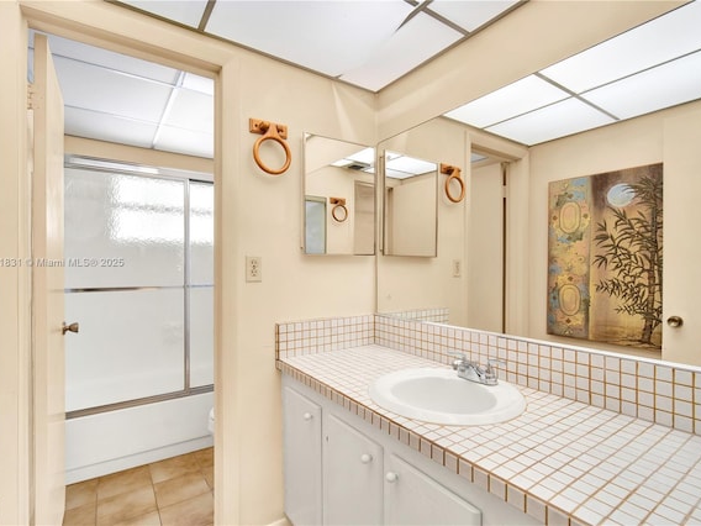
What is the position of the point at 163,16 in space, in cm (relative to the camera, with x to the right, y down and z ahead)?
(-69, -92, 134)

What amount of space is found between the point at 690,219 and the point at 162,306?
10.3 feet

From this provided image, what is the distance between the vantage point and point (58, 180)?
1.59 metres

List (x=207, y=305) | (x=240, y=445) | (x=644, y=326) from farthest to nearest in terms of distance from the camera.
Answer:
(x=207, y=305) → (x=240, y=445) → (x=644, y=326)

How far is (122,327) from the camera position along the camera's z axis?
2763 mm

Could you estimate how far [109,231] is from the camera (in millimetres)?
2695

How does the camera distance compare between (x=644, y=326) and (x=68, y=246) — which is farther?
(x=68, y=246)

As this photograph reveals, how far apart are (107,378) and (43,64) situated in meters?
2.21

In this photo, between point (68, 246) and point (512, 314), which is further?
point (68, 246)

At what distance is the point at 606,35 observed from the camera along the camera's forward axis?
1.06 meters

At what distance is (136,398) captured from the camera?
2657mm

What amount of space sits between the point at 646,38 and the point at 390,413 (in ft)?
4.27

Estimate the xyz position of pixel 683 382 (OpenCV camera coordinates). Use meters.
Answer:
(0.86, 0.31, 0.88)

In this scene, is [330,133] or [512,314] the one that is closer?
[512,314]

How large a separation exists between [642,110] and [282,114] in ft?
4.35

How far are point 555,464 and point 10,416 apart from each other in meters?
1.53

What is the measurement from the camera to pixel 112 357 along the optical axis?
2.73 m

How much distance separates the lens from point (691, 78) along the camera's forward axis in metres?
0.92

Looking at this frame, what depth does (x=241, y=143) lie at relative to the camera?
1501mm

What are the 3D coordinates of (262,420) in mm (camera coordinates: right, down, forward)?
(-387, 695, 1573)

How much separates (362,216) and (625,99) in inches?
45.3

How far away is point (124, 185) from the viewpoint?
2.73 meters

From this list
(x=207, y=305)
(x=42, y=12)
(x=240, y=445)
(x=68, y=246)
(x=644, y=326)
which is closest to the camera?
(x=644, y=326)
